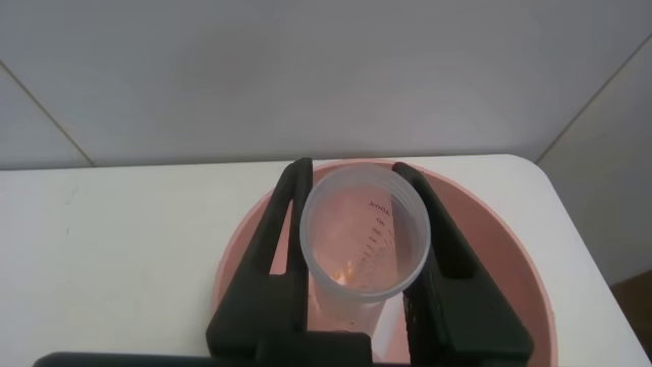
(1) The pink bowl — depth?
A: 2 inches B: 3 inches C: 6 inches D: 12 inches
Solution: C
